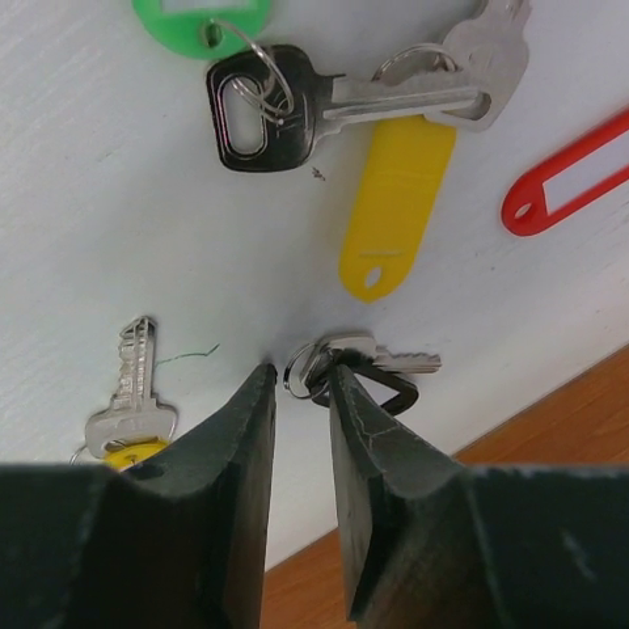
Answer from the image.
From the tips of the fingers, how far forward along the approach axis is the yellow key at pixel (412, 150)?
approx. 1.4 cm
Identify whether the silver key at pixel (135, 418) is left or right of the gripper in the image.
left
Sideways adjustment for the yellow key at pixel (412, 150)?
right 2.4 cm
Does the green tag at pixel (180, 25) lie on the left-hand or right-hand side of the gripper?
left
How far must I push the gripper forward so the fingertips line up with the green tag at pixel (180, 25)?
approx. 0.6 cm
